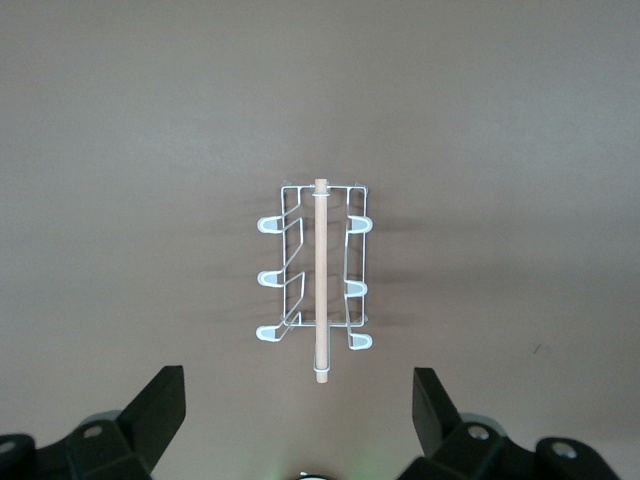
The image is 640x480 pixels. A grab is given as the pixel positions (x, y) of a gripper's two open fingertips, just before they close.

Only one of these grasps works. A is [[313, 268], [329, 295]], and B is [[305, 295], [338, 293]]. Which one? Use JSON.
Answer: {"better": "B", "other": "too_narrow"}

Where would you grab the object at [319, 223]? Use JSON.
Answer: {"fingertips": [[308, 280], [334, 280]]}

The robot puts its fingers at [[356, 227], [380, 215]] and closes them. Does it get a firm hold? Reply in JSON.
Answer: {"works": false, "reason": "finger_hits_object"}

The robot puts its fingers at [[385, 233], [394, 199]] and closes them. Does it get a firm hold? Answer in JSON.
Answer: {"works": false, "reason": "misses"}

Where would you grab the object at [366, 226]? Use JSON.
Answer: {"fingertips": [[358, 206], [358, 237]]}

